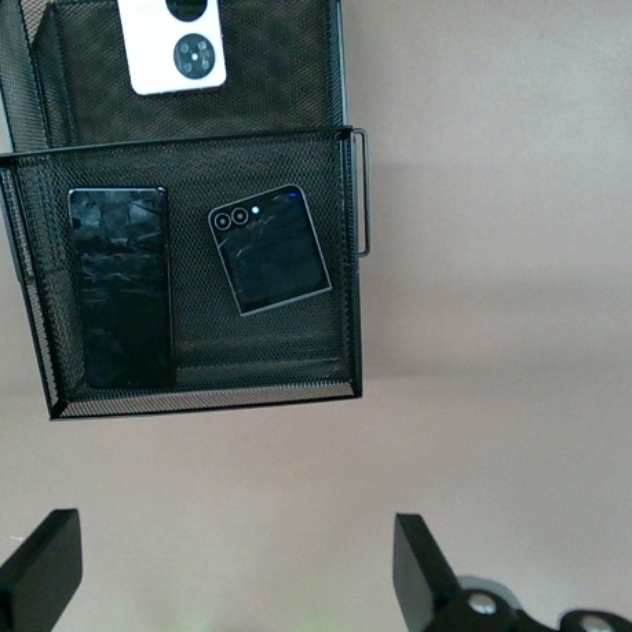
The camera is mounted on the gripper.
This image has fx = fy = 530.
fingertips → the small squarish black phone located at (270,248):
28.1 cm
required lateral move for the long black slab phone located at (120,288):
left
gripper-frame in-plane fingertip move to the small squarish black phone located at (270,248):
0.8 cm right and 9.5 cm up
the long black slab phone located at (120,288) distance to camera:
40.5 cm
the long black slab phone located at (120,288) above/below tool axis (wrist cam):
6.5 cm up
